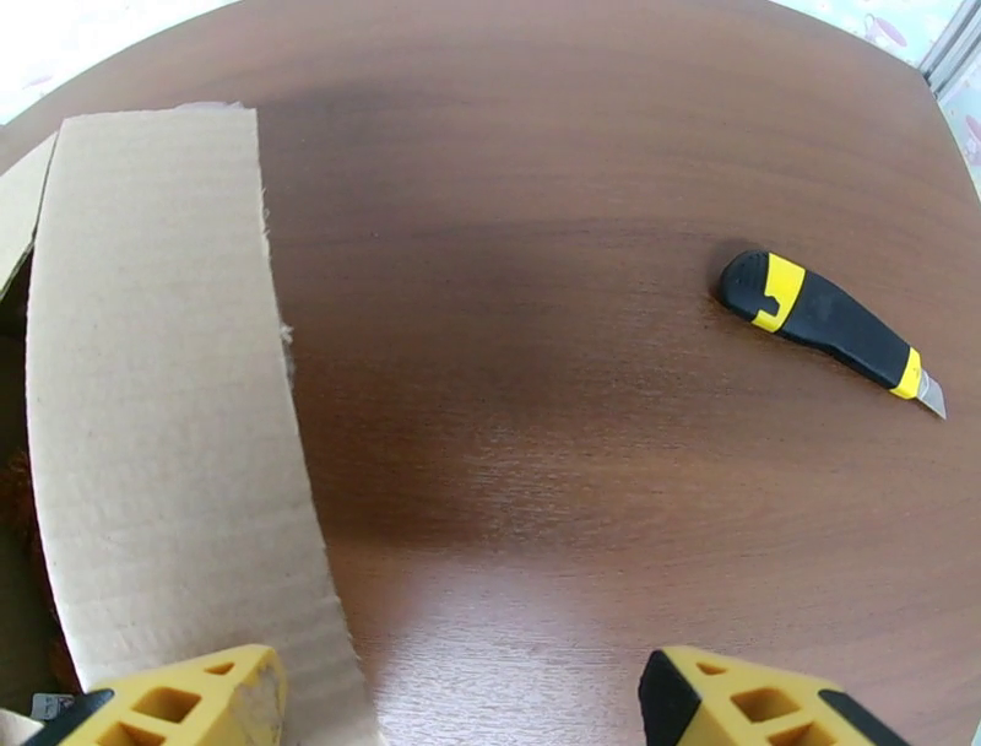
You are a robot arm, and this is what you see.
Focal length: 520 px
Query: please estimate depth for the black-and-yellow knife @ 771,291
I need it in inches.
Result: 8
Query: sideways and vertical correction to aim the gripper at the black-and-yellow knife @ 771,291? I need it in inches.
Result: right: 5 and up: 2
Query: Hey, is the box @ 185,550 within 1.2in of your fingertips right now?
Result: No.
